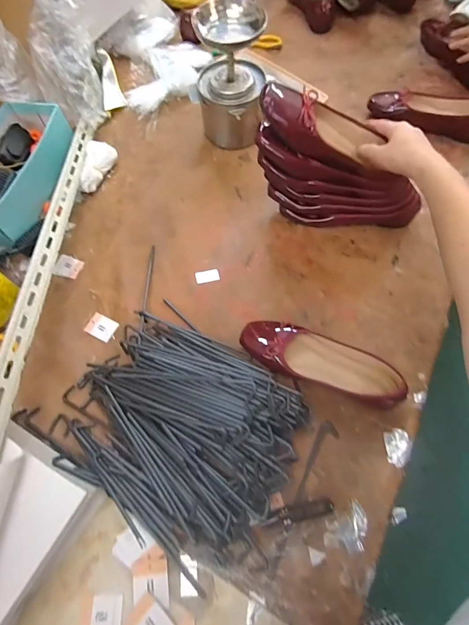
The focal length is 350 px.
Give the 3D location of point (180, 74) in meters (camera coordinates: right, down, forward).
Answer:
(-0.126, -0.557, 0.812)

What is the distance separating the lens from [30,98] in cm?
70.5

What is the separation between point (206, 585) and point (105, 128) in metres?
0.89

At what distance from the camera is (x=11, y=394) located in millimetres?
453

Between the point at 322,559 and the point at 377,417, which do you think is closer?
the point at 322,559

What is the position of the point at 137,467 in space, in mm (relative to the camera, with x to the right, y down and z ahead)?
(-129, 208, 463)

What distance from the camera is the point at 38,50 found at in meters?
0.69

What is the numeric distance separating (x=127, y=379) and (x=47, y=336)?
17.1cm

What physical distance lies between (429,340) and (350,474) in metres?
0.25

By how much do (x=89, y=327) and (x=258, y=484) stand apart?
37.5cm

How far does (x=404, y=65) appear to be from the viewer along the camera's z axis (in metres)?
0.85

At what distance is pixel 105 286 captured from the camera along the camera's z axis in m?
0.63

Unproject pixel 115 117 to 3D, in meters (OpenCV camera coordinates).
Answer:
(-0.280, -0.459, 0.814)

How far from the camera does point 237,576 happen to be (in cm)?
42.3

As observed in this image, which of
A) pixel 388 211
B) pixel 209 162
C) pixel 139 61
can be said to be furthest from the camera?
pixel 139 61

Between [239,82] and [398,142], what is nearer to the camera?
[398,142]

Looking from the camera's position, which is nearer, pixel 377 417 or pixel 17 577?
pixel 17 577

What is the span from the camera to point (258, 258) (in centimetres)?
64.7

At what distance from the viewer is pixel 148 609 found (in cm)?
40.8

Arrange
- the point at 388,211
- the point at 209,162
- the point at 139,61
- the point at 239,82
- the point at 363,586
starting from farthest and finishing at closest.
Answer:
the point at 139,61, the point at 209,162, the point at 239,82, the point at 388,211, the point at 363,586

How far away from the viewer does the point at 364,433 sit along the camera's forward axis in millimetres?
506

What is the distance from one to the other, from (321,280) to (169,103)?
22.59 inches

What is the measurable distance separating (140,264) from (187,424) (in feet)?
1.03
